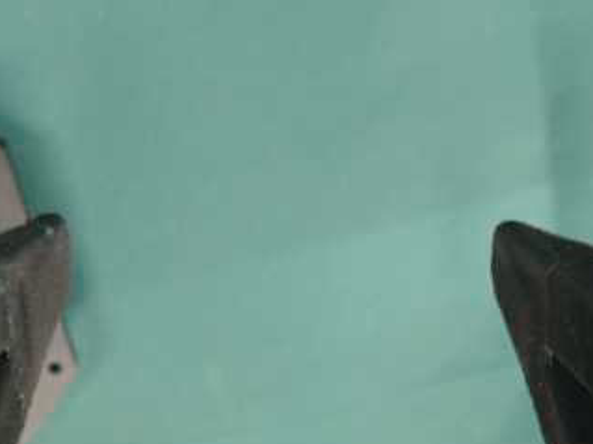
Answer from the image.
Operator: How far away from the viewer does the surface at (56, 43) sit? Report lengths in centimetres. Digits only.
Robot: 39.4
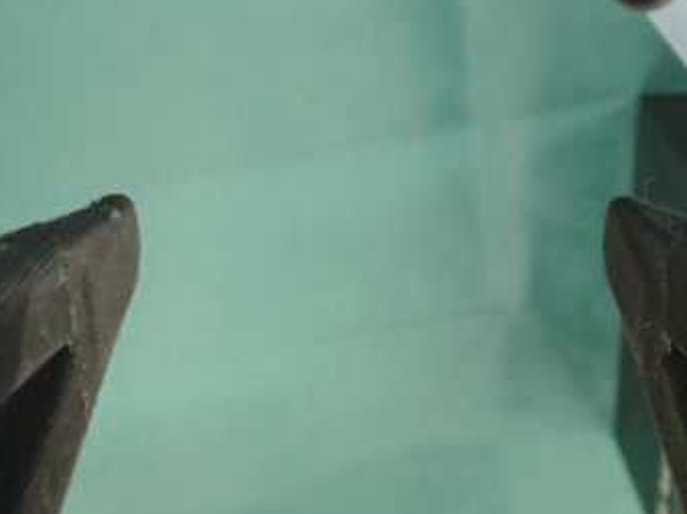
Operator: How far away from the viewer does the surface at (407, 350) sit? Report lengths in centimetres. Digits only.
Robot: 45.6
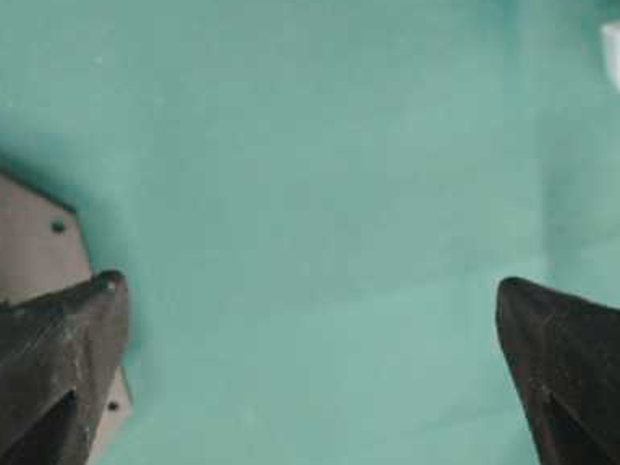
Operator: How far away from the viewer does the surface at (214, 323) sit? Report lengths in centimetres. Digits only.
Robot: 43.5
